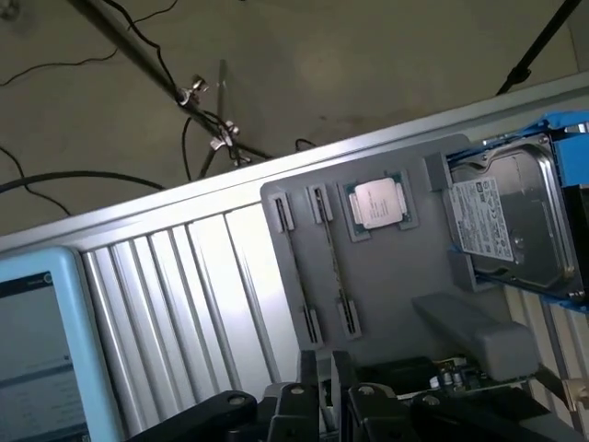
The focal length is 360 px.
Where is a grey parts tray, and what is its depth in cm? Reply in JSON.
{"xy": [352, 278], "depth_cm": 34.9}
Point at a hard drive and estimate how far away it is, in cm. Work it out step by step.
Position in the image: (503, 200)
Edge pixels: (493, 148), (523, 288)
Size in pixels = √((523 − 493)² + (288 − 148)²) = 143 px
True size ≈ 10.0 cm
Depth = focal length × true size / size in pixels = 360 × 10.0 / 143 = 25.2 cm
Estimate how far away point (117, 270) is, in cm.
35.8
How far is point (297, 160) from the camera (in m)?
0.354
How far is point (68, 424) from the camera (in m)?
0.325
